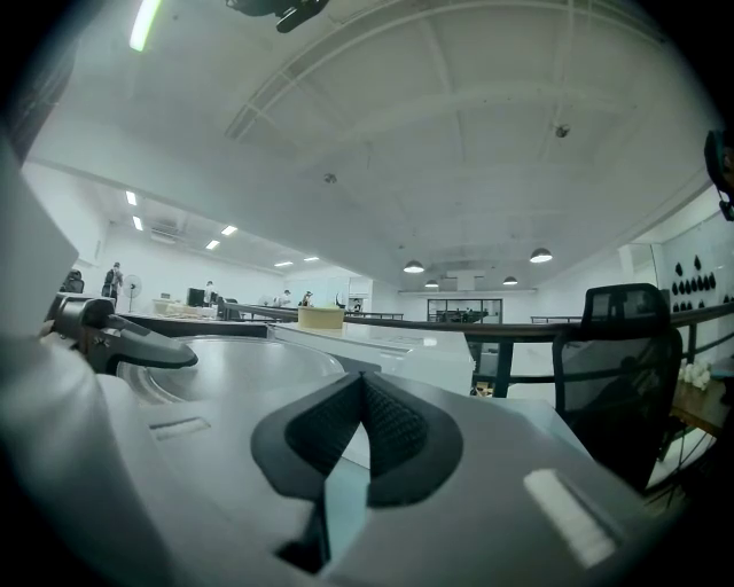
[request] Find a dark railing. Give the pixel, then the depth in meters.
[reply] (504, 330), 0.6m
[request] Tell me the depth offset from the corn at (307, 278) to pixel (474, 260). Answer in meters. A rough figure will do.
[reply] I can't tell, because I don't see any corn.
